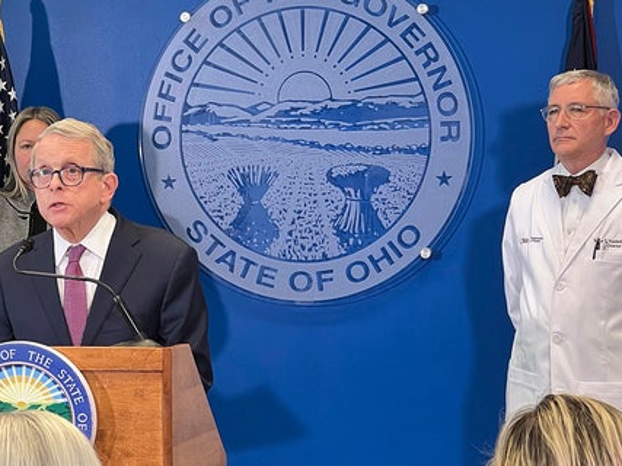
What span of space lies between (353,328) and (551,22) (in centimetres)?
140

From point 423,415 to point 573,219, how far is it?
1.73 meters

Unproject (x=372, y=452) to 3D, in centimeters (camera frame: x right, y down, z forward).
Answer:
(24, 85, 1009)

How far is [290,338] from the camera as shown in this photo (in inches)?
399

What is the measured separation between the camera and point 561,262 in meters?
8.49

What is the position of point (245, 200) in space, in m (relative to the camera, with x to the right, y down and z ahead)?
(-0.26, -0.13, 10.15)

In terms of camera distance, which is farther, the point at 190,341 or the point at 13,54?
the point at 13,54

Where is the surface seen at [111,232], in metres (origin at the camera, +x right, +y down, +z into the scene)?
(-0.50, 0.00, 6.55)

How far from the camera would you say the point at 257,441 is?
10.2 metres

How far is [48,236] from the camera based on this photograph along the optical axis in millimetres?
6688

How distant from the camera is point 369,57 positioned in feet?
32.9

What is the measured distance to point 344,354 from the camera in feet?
33.1

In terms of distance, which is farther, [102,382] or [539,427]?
[102,382]

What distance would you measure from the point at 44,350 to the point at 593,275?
3.53 m

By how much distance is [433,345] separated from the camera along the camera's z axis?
33.0 ft

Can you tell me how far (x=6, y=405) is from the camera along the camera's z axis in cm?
520

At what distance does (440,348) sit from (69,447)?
22.3ft

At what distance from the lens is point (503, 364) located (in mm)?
10033

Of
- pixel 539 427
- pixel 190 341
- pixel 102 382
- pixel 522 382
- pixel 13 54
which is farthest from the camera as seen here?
pixel 13 54

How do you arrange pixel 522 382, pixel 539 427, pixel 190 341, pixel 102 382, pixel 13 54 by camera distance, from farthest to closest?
1. pixel 13 54
2. pixel 522 382
3. pixel 190 341
4. pixel 102 382
5. pixel 539 427

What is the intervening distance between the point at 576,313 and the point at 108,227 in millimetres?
2273

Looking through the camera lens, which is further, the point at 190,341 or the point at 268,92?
the point at 268,92

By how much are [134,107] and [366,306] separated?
121 centimetres
